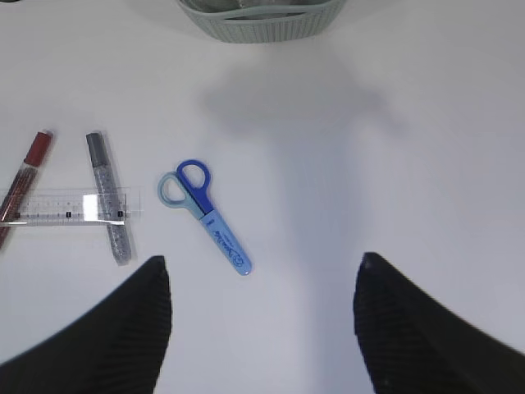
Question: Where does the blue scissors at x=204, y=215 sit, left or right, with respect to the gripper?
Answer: left

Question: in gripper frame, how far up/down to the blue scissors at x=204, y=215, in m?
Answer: 0.116 down

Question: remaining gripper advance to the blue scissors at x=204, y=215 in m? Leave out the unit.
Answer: 0.239

